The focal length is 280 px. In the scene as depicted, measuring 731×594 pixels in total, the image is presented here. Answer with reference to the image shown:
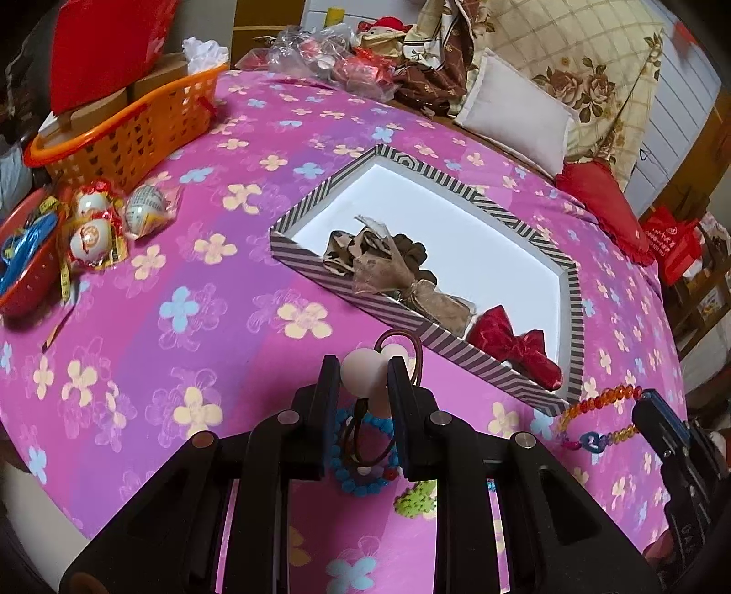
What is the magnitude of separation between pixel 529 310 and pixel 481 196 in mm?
162

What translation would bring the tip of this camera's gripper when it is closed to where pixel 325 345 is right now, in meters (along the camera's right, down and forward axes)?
(-0.029, 0.002, 0.090)

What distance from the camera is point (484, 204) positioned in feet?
1.114

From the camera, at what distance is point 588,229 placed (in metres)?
0.513

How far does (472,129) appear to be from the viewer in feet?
2.320

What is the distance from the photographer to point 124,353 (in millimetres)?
169

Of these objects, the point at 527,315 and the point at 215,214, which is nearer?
the point at 215,214

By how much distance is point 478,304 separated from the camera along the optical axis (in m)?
0.277

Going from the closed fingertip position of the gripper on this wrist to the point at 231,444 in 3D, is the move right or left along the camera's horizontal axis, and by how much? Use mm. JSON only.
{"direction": "left", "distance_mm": 38}

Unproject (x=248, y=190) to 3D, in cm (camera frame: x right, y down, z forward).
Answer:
(-12.5, -12.0, 27.8)

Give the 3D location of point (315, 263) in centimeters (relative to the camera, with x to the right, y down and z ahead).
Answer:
(-3.7, -2.9, 22.5)

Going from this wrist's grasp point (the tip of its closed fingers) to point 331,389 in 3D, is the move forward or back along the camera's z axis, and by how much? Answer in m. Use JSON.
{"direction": "back", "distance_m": 0.036}

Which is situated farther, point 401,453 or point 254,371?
point 254,371

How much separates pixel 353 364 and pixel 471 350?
4.85 inches

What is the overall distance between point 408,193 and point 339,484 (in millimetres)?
335

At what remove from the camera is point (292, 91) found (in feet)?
1.654

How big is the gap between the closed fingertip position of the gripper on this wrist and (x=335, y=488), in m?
0.103

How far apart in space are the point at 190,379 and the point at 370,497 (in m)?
0.158

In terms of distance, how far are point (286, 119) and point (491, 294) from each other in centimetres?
43.7

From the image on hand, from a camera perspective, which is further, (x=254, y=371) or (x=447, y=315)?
(x=447, y=315)

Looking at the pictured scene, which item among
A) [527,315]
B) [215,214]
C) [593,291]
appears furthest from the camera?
[593,291]

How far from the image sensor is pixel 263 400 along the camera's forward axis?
18.5 centimetres

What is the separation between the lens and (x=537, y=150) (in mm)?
681

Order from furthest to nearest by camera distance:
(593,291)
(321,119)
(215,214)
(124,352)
(321,119) > (593,291) > (215,214) > (124,352)

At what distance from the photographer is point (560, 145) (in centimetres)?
68.4

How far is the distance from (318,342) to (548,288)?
315mm

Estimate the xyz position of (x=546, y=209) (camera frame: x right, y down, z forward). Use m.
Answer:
(0.368, -0.179, 0.451)
